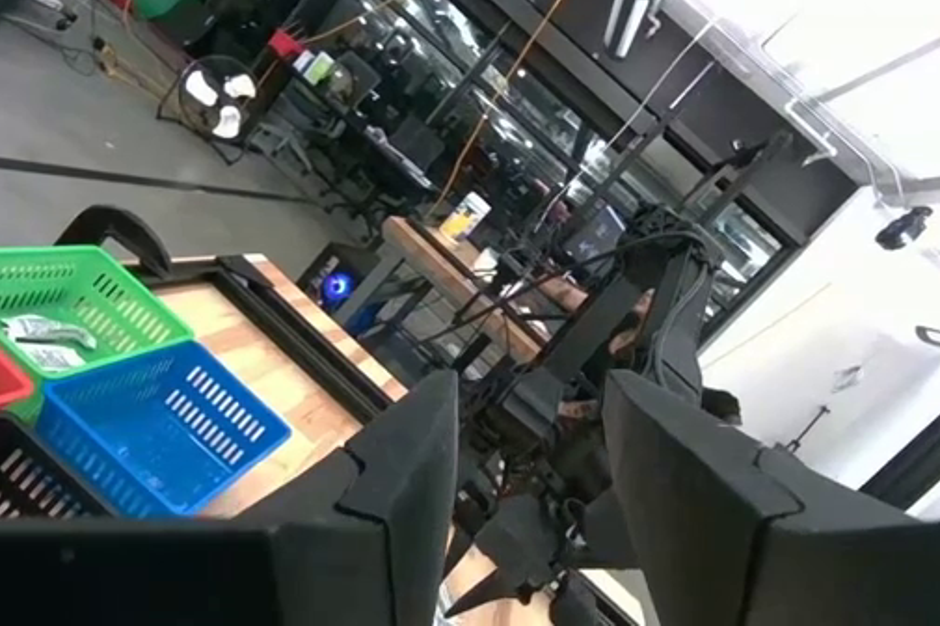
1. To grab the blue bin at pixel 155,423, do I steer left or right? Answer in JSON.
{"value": "left"}
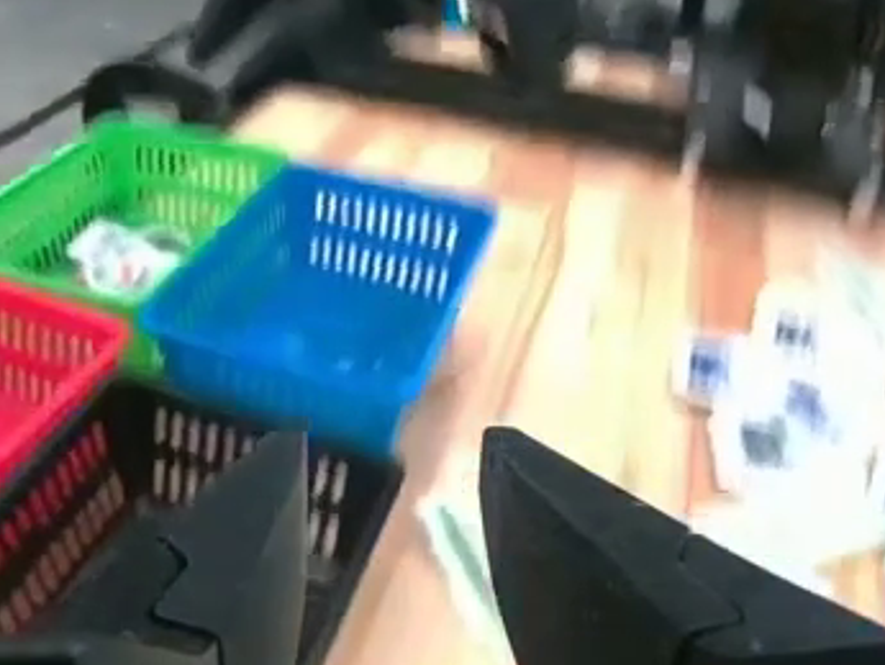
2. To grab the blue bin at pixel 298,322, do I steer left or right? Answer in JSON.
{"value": "left"}
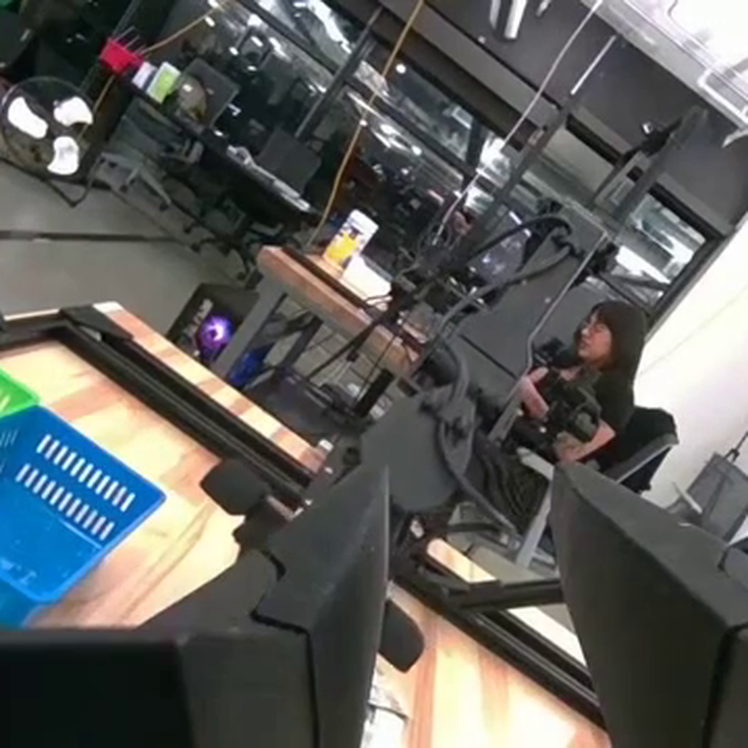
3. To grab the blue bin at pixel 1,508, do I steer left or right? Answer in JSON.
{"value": "left"}
